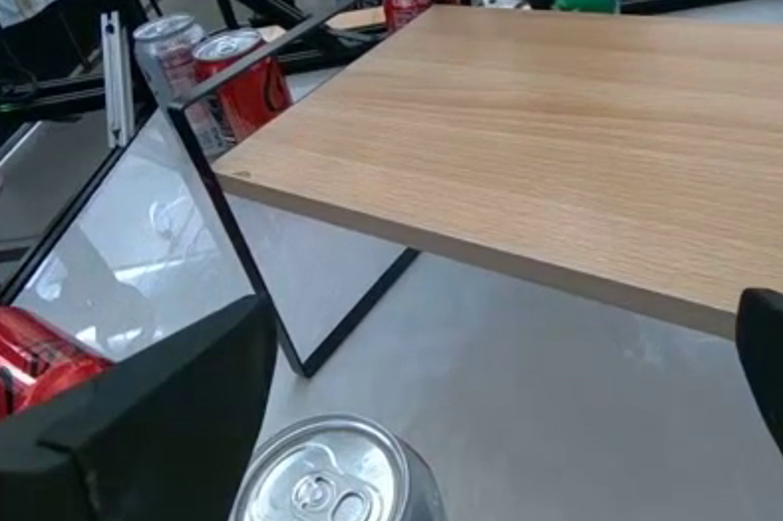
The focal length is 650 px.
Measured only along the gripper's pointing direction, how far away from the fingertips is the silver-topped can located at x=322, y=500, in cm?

5

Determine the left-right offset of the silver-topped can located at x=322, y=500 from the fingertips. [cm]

left: 5

